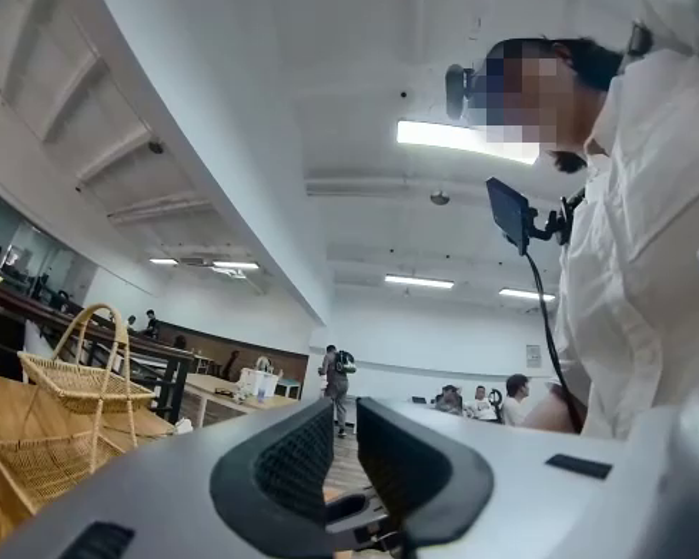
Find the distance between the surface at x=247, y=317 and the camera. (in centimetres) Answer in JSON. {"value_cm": 508.2}
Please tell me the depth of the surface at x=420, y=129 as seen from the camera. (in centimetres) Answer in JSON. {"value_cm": 148.6}
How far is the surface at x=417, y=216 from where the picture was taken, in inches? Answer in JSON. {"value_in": 127.9}
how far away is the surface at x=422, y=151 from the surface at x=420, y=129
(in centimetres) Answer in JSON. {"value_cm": 107.4}
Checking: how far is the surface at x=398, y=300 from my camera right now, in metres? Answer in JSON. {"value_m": 4.961}
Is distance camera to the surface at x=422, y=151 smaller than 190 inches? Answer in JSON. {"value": true}
